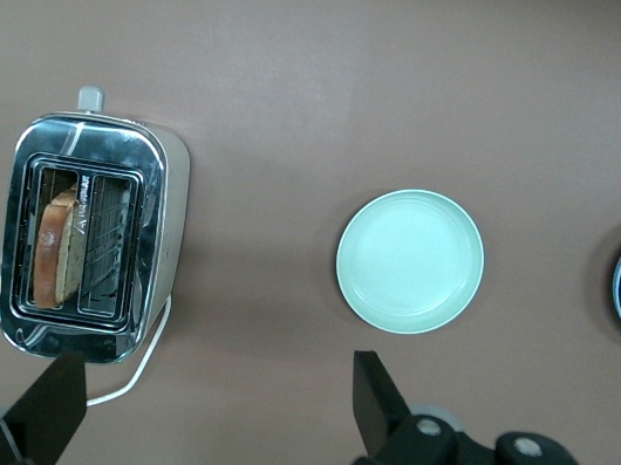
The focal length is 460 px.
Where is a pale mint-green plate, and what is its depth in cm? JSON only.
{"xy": [411, 247], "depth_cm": 62.2}
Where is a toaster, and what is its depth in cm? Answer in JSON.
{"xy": [120, 171], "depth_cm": 43.6}
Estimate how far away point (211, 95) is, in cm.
61.2
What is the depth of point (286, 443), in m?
0.656
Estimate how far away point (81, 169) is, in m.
0.435
